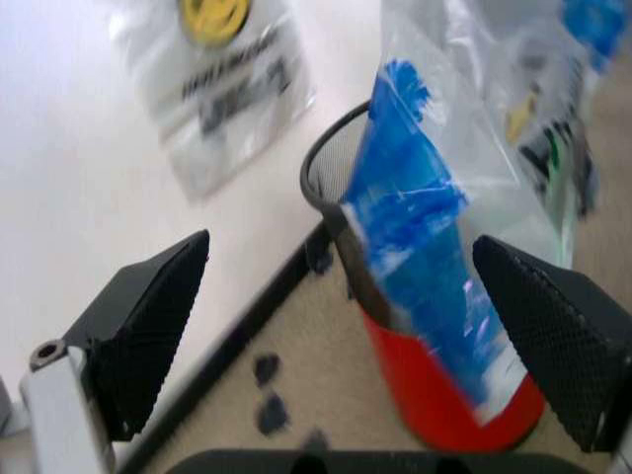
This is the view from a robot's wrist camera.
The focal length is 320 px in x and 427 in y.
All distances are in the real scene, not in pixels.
(1) How far is pixel <214, 286> located from pixel <389, 434>?
Solution: 32.7 centimeters
(2) distance camera pixel <214, 286>
Solution: 55.2 centimeters
(3) Quick one: depth of pixel <310, 280>?
Solution: 68.3 centimeters
(4) Find the distance between pixel <188, 147> and the camera.
Solution: 50.4 centimeters
(5) At what distance from the camera does pixel <197, 81> appear?
Solution: 50.0 centimeters
(6) Along the viewing direction, how far away is pixel <29, 343>?
Solution: 39.4 centimeters
(7) pixel <229, 145> further than 100 centimeters from cam
Write 1 for yes and 0 for no.
Solution: 0
(8) What's the depth to pixel <389, 434>?
Solution: 41.6 centimeters
